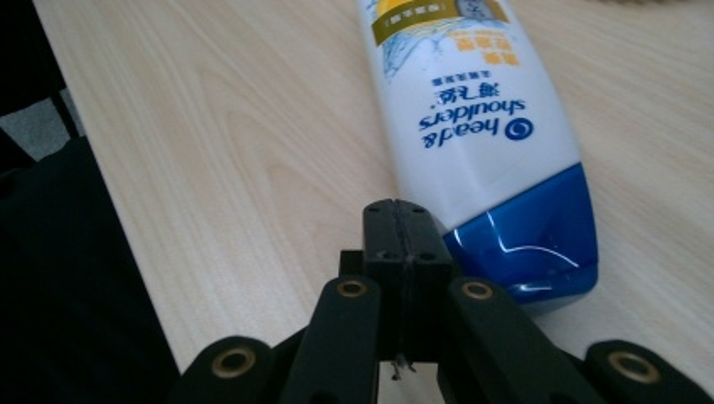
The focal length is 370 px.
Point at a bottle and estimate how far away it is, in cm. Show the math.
Location: (482, 140)
Endpoints: (394, 164), (568, 125)
Size in the image = √((568 - 394)² + (164 - 125)²) = 178 px
Actual size ≈ 5.5 cm
Distance = focal length × actual size / size in the image = 370 × 5.5 / 178 = 11.4 cm
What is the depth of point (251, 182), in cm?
15.7
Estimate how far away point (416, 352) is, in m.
0.08
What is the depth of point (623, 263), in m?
0.12
